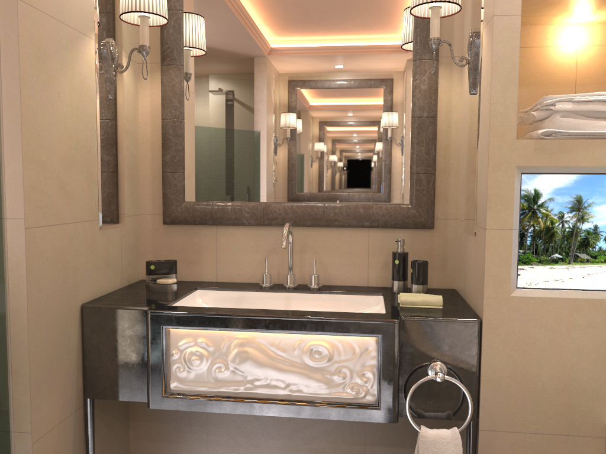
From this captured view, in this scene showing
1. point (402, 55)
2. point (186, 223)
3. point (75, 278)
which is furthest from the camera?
point (186, 223)

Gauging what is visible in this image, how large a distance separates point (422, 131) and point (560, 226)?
2.18ft

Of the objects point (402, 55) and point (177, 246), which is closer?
point (402, 55)

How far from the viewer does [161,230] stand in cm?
226

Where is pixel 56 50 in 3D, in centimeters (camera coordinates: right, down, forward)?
(-77, -55, 164)

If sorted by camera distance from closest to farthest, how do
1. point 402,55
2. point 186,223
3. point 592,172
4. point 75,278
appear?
point 592,172 < point 75,278 < point 402,55 < point 186,223

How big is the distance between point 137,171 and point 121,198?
20cm

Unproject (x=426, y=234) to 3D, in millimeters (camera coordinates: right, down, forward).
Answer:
(499, 30, 2124)

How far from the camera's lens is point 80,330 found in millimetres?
1799

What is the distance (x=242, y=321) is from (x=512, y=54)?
1162mm

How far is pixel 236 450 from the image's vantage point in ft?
7.03

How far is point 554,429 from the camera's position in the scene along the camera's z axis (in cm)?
164

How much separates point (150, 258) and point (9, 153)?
2.86 feet

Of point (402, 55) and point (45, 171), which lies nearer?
point (45, 171)

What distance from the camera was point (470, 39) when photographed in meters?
1.79

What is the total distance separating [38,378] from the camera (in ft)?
5.16

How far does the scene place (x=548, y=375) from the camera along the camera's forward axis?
1.63 m

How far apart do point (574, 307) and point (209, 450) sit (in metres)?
1.49

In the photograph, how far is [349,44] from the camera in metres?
2.08

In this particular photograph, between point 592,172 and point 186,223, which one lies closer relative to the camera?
point 592,172

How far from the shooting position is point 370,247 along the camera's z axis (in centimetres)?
215

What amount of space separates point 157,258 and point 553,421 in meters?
1.62

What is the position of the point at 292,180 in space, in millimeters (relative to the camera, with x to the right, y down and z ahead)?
(-42, -191, 2153)
